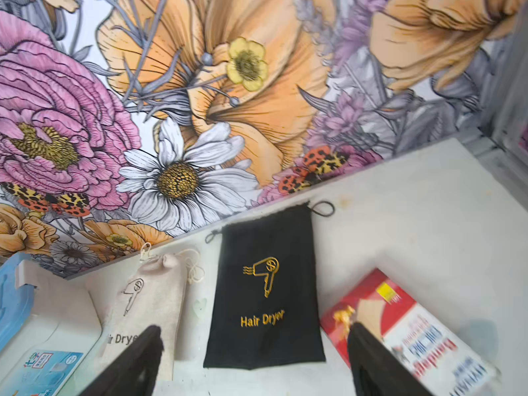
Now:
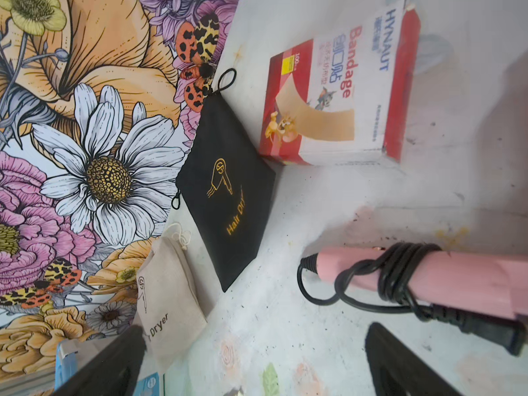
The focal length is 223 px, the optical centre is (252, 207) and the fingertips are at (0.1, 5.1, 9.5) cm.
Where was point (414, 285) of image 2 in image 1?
out of view
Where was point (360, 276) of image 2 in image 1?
out of view
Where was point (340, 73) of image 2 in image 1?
[420, 354]
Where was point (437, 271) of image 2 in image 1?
out of view
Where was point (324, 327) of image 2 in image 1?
out of view
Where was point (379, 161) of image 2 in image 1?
out of view
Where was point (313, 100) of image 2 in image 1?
[387, 342]
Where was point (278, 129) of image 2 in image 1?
[347, 324]
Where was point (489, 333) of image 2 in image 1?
out of view
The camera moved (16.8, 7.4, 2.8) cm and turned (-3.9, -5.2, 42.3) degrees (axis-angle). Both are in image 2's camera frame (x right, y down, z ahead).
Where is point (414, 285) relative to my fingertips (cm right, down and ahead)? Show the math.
Same point in image 1: out of view, so can't triangulate
Depth by eye ≈ 14.8 cm
Right of the camera ≈ 10.8 cm
Down from the camera ≈ 4.9 cm
Offset = (right, down, depth) − fingertips = (10.8, 4.9, 14.8) − (0.1, 5.1, 9.5) = (10.7, -0.2, 5.3) cm
If I closed now, would that point be between the fingertips? no
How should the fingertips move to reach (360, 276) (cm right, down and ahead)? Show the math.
Same point in image 1: out of view, so can't triangulate
Depth by eye ≈ 17.6 cm
Right of the camera ≈ 8.5 cm
Down from the camera ≈ 5.1 cm
Offset = (right, down, depth) − fingertips = (8.5, 5.1, 17.6) − (0.1, 5.1, 9.5) = (8.4, 0.0, 8.1) cm
If I closed now, would that point be between the fingertips? no
